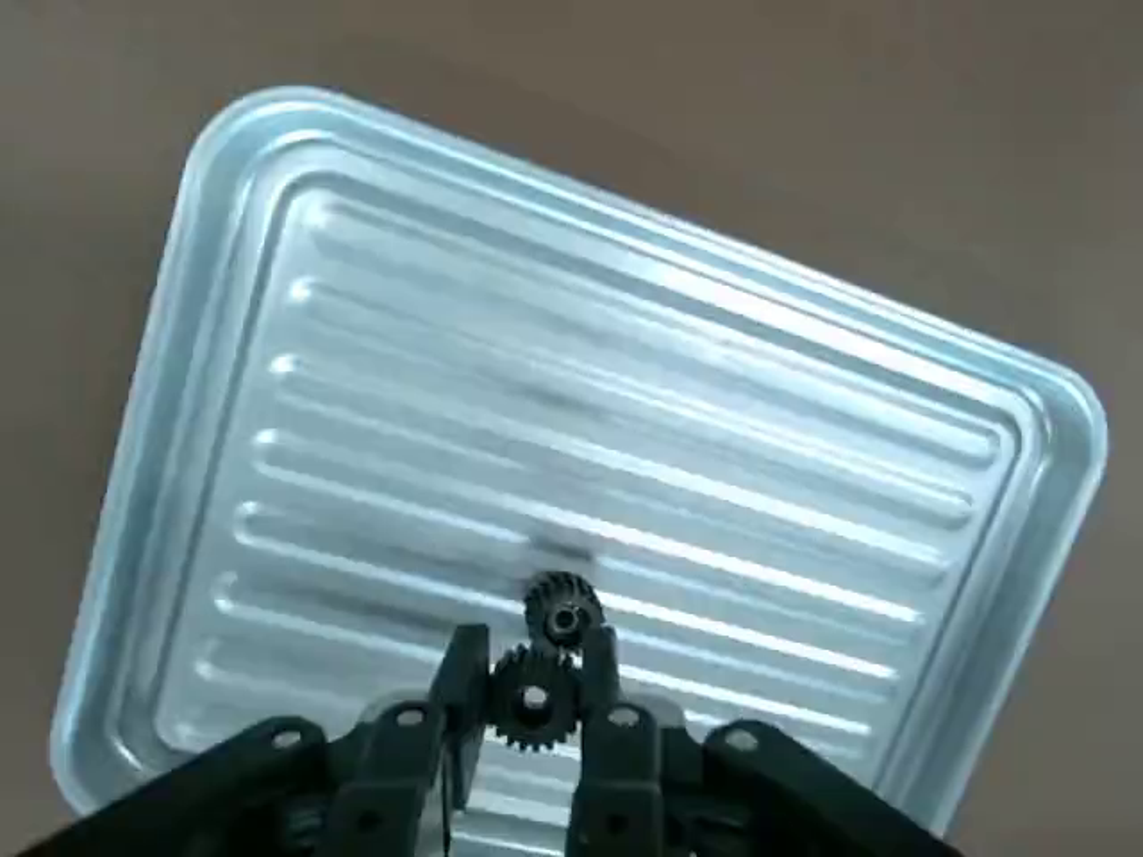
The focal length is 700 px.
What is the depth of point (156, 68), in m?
0.163
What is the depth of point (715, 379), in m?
0.190
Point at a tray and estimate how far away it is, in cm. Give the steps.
Pixel: (590, 429)
Endpoints: (121, 432), (1025, 647)
Size in pixels = √((1025 - 121)² + (647 - 432)²) = 929 px
True size ≈ 25.5 cm
Distance = focal length × true size / size in pixels = 700 × 25.5 / 929 = 19.2 cm
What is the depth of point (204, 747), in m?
0.190
